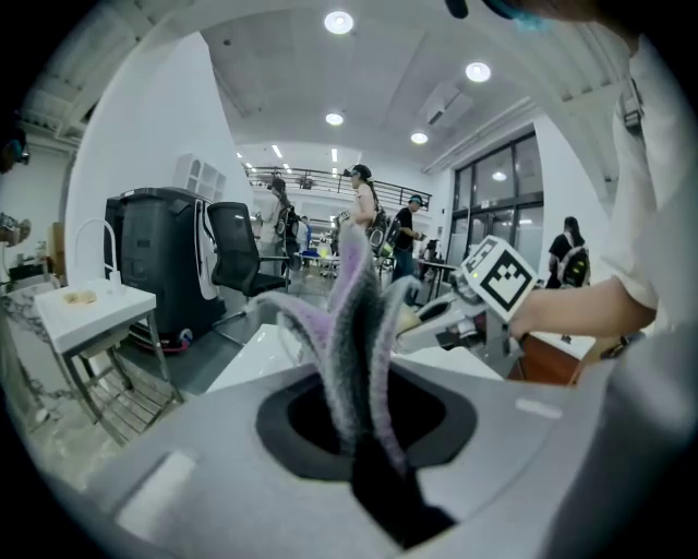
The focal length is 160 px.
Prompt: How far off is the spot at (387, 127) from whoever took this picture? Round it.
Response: 4.51 metres

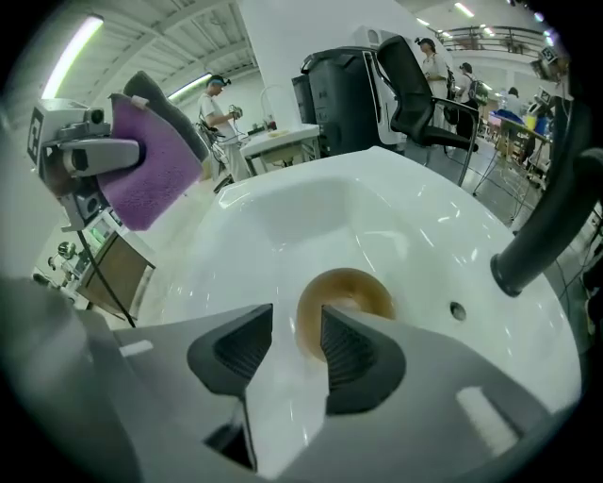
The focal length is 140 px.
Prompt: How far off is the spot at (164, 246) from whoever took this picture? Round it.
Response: 1.78 metres

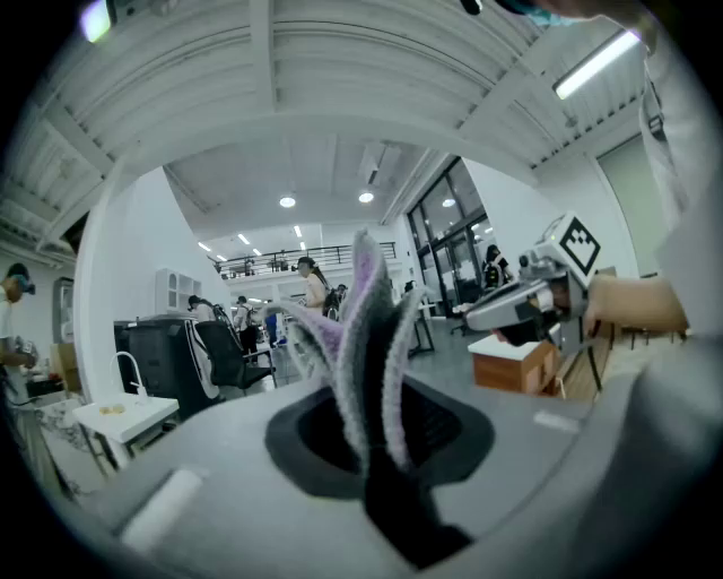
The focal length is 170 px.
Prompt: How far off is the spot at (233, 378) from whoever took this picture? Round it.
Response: 1.12 metres

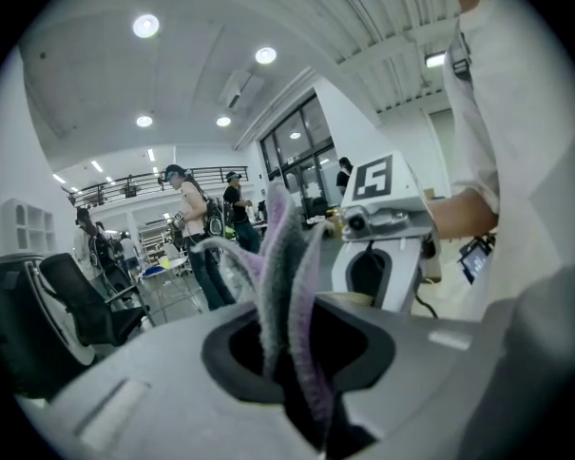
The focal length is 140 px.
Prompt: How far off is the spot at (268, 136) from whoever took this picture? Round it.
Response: 5.45 metres

